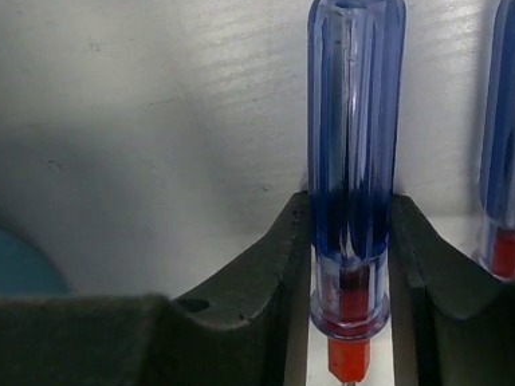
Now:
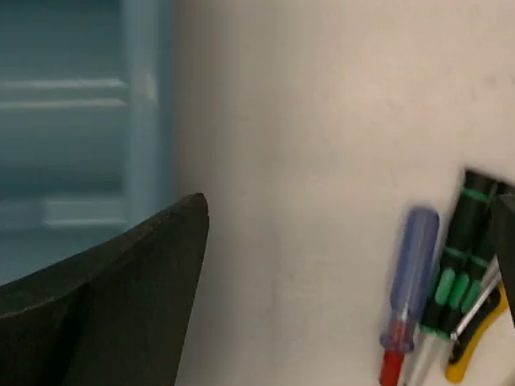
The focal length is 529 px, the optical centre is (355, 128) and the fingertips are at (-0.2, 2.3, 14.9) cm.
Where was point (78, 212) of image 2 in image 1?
out of view
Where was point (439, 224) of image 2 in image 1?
out of view
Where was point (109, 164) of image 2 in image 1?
out of view
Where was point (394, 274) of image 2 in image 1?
[483, 146]
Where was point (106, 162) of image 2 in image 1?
out of view
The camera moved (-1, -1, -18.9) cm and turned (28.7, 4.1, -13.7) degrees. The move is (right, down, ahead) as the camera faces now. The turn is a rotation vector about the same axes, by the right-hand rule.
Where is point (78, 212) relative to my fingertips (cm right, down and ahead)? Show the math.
Match in image 1: out of view, so can't triangulate
Estimated depth: about 25.8 cm
Right of the camera = (x - centre x) * depth / focal length = (78 - 355) * 25.8 / 529 = -13.5 cm
Down from the camera = (y - centre y) * depth / focal length = (212 - 128) * 25.8 / 529 = 4.1 cm
Offset = (right, down, depth) - fingertips = (-13.5, 4.1, 25.8) - (-0.2, 2.3, 14.9) = (-13.3, 1.8, 10.9) cm
Would closing now pinch that exact spot? no
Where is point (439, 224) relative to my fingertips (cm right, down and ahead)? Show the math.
Match in image 1: out of view, so can't triangulate
Estimated depth: about 30.2 cm
Right of the camera = (x - centre x) * depth / focal length = (439 - 355) * 30.2 / 529 = 4.8 cm
Down from the camera = (y - centre y) * depth / focal length = (224 - 128) * 30.2 / 529 = 5.5 cm
Offset = (right, down, depth) - fingertips = (4.8, 5.5, 30.2) - (-0.2, 2.3, 14.9) = (5.0, 3.2, 15.3) cm
Would closing now pinch that exact spot? no
